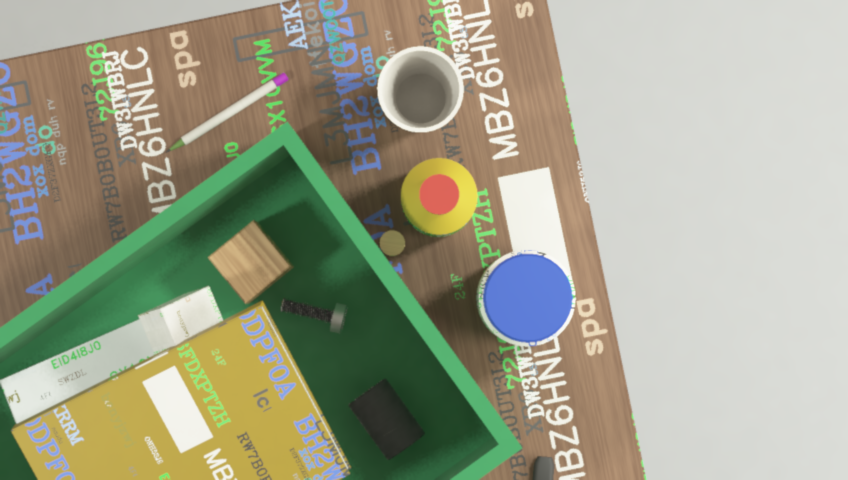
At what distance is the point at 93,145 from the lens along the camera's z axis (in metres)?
1.990

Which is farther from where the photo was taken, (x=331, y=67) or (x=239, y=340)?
(x=331, y=67)

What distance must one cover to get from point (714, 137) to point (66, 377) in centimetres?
109.9

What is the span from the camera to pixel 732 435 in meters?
2.831

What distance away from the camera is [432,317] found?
198.7cm

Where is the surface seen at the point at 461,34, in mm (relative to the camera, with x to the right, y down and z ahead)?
(30, -163, 1992)

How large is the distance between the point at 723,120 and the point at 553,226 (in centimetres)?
89.3

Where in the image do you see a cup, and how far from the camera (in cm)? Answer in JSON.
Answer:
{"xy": [420, 89], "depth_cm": 198.7}

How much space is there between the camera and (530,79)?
199.1 centimetres

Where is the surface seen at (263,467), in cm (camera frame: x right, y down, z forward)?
(-12.0, 17.0, 187.3)

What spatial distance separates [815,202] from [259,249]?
1.066 meters

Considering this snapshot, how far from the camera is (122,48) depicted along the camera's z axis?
1992mm

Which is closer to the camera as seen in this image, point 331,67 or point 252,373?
point 252,373

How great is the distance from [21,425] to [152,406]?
0.327 ft

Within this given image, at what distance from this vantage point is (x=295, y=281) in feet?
6.511

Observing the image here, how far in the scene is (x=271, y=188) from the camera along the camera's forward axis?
198.6 cm

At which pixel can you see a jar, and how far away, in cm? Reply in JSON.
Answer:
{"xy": [526, 298], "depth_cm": 187.5}

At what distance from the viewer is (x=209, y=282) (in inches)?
78.13
